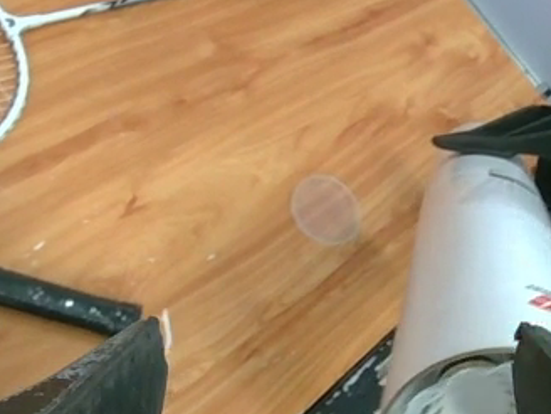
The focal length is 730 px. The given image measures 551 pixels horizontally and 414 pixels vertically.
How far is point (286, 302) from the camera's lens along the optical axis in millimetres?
581

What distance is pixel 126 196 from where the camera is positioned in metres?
0.566

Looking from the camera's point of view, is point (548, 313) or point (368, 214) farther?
point (368, 214)

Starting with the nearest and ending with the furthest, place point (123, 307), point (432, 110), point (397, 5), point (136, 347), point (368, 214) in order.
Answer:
1. point (136, 347)
2. point (123, 307)
3. point (368, 214)
4. point (432, 110)
5. point (397, 5)

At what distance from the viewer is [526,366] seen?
0.442ft

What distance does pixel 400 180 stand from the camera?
68.9cm

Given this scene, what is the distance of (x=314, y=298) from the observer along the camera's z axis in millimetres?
593

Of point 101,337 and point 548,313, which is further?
point 101,337

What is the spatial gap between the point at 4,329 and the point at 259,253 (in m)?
0.198

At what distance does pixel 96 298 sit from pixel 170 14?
285 millimetres

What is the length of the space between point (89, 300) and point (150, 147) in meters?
0.150

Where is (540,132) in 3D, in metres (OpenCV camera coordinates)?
(0.146, -0.041, 0.390)

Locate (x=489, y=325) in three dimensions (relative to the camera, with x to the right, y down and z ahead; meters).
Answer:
(0.056, 0.031, 0.183)

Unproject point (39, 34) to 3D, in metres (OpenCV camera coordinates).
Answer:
(-0.184, -0.135, 0.598)

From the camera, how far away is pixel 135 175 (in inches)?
22.72

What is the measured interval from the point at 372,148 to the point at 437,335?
0.511 metres

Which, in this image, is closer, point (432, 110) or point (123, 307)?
point (123, 307)

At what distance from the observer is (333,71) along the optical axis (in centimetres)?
71.6

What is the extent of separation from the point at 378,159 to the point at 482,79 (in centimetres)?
20.3

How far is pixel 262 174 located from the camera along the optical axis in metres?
0.627

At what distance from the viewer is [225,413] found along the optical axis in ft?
1.707

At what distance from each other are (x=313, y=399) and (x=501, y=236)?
33.0cm

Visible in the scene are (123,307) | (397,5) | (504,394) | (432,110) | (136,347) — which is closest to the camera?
(136,347)
